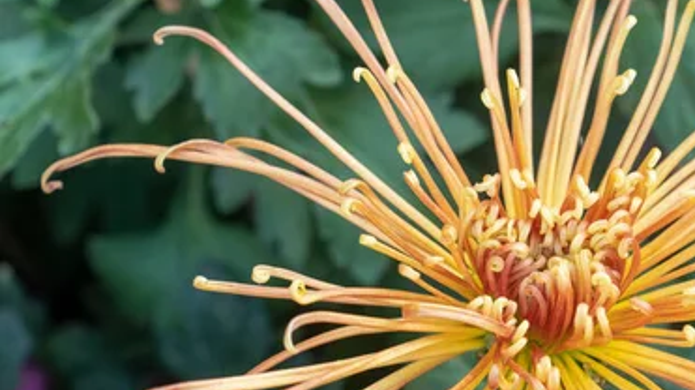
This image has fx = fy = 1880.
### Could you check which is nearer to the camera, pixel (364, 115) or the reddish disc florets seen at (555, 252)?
the reddish disc florets seen at (555, 252)

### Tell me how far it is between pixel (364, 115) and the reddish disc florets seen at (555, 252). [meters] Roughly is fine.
roughly 0.13 m

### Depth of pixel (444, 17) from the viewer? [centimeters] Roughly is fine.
roughly 44 cm

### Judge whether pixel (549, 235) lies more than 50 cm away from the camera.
no

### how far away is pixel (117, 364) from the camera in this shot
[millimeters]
roughly 494 mm

